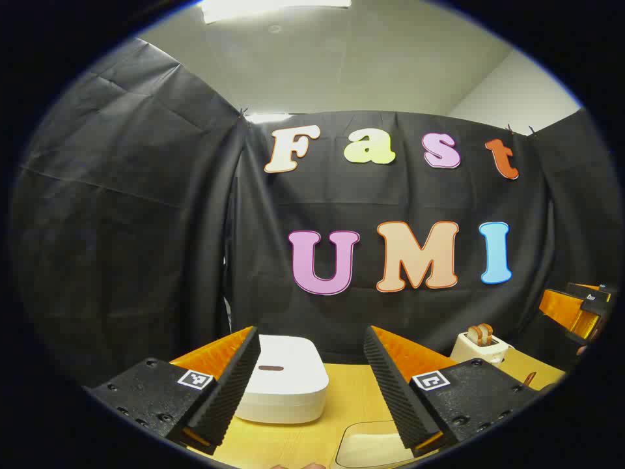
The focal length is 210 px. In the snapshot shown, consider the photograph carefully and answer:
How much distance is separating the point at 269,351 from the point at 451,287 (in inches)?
26.87

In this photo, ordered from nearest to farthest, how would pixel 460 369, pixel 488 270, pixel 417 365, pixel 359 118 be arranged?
pixel 460 369, pixel 417 365, pixel 488 270, pixel 359 118

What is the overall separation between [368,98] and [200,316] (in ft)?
6.20

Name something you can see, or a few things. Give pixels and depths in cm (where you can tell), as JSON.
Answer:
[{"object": "clear plastic box", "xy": [368, 446]}, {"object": "white rice cooker", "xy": [289, 384], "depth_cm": 31.4}, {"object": "white toaster", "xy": [480, 348]}]

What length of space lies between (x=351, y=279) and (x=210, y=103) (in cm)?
108.3

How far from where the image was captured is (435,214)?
0.70 m

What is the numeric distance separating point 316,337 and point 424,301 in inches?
18.09

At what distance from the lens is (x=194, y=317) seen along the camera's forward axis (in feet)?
2.12

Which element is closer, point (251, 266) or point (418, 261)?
point (418, 261)

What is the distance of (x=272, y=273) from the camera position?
85.1cm

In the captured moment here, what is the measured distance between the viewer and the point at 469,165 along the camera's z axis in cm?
68.2

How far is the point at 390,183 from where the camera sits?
77.8cm

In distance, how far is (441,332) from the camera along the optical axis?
62.6 cm

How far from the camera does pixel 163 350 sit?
43.2cm

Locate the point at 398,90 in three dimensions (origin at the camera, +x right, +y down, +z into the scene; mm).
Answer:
(673, -1288, 1161)

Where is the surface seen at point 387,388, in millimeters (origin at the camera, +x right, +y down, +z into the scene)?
(40, 92, 75)

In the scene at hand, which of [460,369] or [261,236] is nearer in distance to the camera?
[460,369]

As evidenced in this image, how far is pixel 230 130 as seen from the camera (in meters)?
0.92
